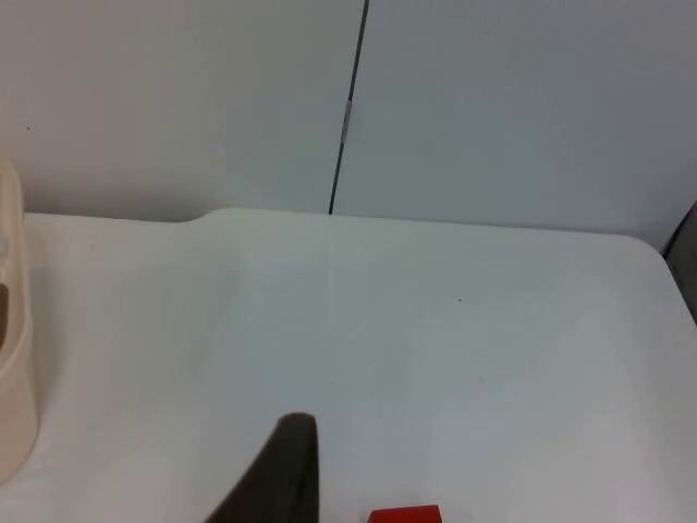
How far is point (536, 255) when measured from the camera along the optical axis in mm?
752

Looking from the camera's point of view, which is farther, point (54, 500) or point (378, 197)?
point (378, 197)

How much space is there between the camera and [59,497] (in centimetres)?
48.8

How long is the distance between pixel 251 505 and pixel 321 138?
1.983 feet

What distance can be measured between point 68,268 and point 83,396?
0.147m

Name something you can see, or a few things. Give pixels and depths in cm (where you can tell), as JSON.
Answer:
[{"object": "white table", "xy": [414, 316], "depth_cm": 66.1}, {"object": "grey partition wall", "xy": [490, 98], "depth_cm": 63.6}, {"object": "box", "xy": [11, 360]}, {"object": "red block", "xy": [405, 515]}]

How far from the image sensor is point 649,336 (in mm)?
692

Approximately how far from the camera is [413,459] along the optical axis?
55.2 centimetres

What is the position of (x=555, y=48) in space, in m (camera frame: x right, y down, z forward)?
(0.186, -0.207, 0.598)

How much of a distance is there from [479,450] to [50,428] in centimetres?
34.8

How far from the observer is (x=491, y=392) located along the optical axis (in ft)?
2.006

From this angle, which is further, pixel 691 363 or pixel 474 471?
pixel 691 363

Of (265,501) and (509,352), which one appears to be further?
(509,352)

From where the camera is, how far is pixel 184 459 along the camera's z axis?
522 millimetres

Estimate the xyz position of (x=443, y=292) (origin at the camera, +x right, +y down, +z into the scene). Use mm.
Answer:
(100, 13, 690)

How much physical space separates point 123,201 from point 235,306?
0.188 m

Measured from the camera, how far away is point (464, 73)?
613 millimetres

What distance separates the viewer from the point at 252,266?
674mm
